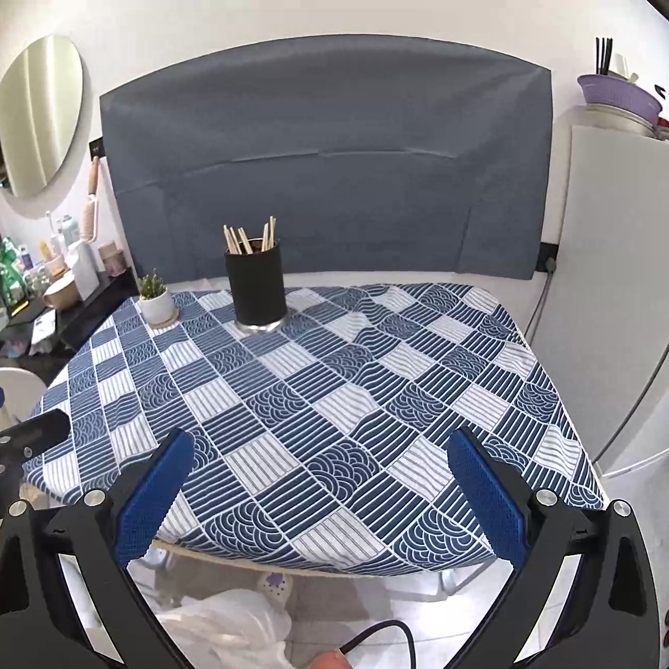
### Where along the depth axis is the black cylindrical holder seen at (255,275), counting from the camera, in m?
0.553 m

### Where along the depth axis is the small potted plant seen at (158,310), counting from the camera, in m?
0.637 m

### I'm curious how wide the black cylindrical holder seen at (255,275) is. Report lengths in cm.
10.0 cm

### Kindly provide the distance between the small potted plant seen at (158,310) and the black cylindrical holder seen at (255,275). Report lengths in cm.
25.8 cm

